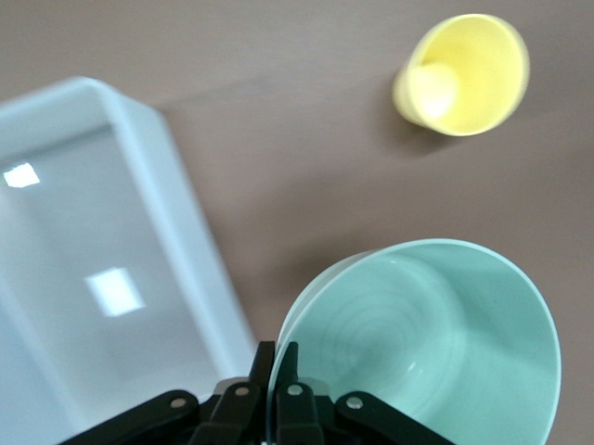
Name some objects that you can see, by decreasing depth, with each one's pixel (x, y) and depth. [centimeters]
1. white plastic bin: [117, 294]; 35.7 cm
2. yellow cup: [469, 73]; 29.6 cm

